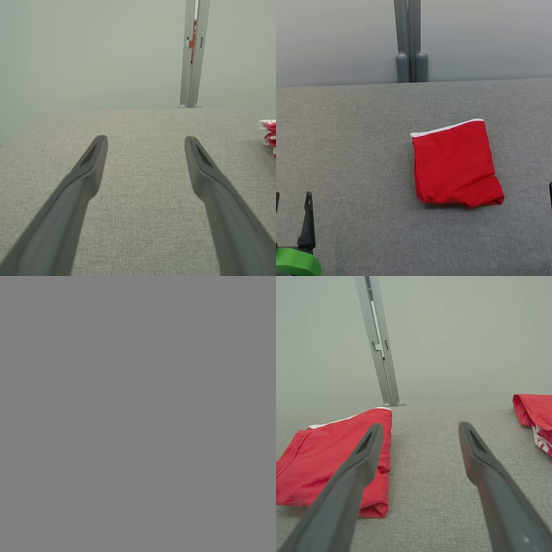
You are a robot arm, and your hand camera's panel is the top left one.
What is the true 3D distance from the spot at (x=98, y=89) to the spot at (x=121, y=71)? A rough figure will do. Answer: ~118 millimetres
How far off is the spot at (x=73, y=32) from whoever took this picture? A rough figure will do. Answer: ~643 millimetres
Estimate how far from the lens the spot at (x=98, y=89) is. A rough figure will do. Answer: ~752 millimetres
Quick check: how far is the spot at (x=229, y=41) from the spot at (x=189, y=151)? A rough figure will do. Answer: ~728 millimetres
